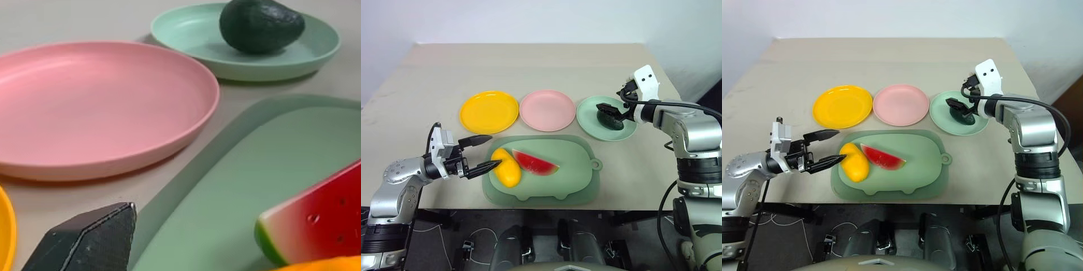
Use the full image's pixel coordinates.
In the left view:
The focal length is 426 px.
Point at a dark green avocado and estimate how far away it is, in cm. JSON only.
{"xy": [262, 23], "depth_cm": 38.9}
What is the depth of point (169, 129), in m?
0.29
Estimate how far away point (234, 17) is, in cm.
39.1
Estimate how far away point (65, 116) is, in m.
0.30
